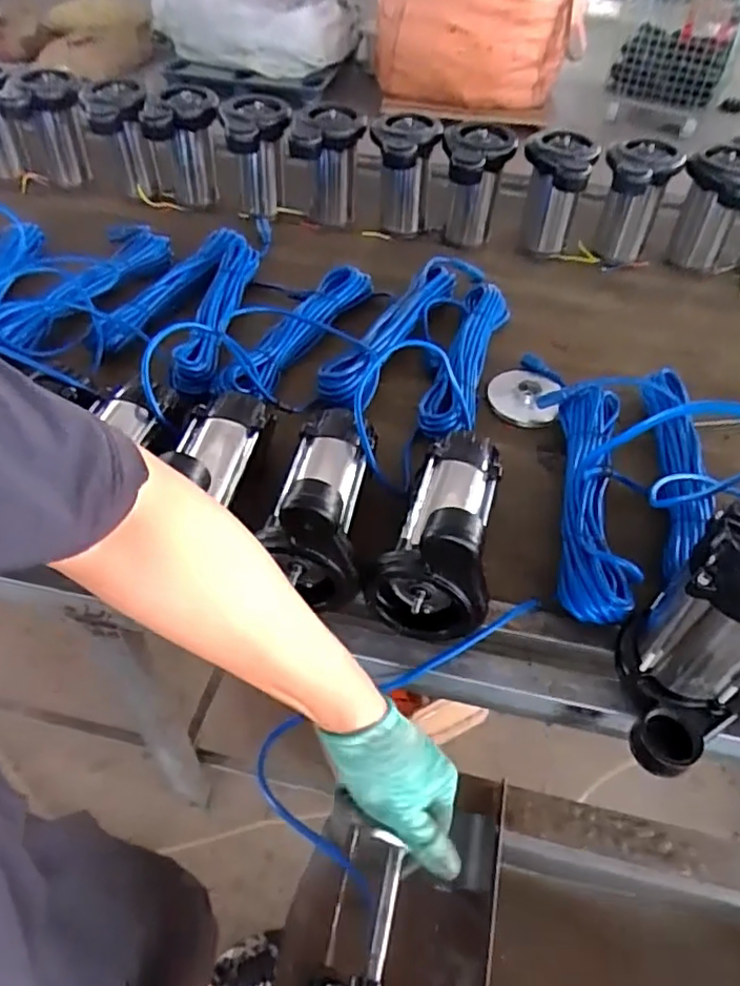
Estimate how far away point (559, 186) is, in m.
1.075
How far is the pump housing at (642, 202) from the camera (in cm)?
112.7
